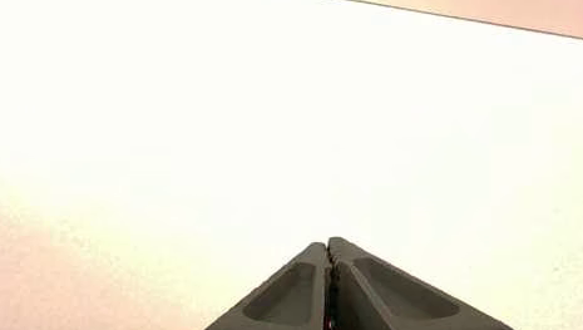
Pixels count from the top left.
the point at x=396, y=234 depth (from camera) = 14.3 inches
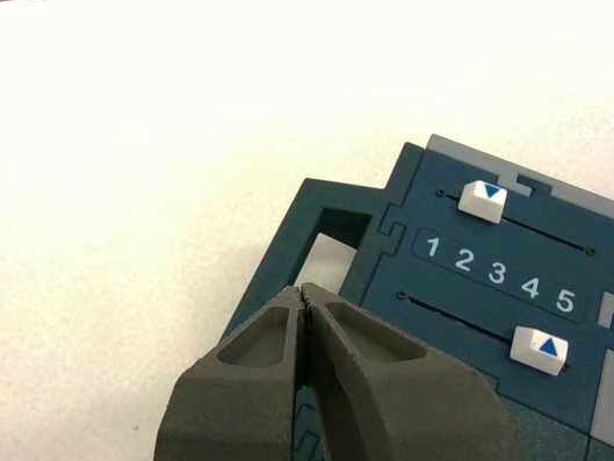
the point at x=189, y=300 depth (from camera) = 12.1 inches
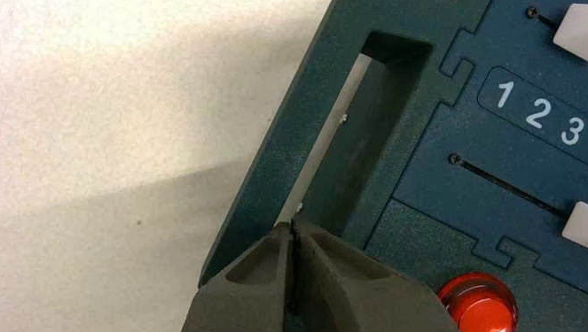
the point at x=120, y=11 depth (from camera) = 6.9 inches
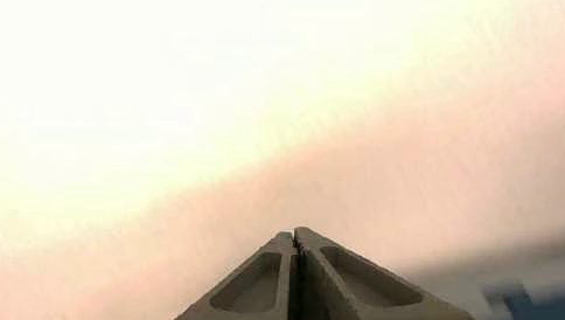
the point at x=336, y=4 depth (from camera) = 12.9 inches
